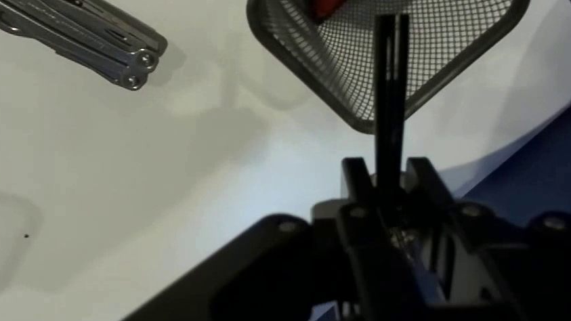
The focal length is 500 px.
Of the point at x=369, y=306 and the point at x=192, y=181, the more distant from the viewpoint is the point at x=192, y=181.
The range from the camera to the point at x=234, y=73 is 0.33 m.
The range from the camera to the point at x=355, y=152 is 0.40 m.
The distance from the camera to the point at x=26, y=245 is 0.37 m.
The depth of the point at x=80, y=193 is 0.36 m.
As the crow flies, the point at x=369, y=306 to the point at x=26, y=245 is 0.35 m.
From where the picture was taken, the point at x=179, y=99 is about 0.33 m away.
